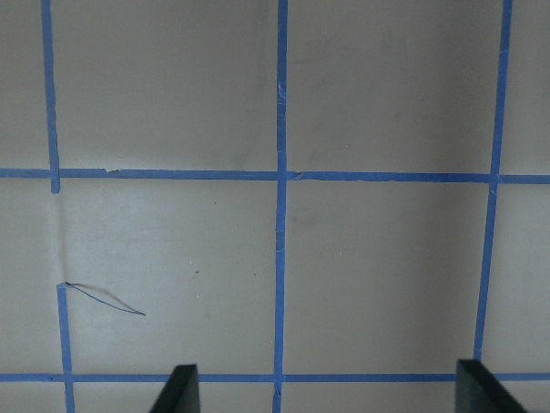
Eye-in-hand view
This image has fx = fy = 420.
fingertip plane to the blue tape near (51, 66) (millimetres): 300
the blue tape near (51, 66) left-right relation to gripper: left
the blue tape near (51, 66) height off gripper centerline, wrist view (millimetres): up 184
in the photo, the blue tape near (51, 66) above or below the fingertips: above
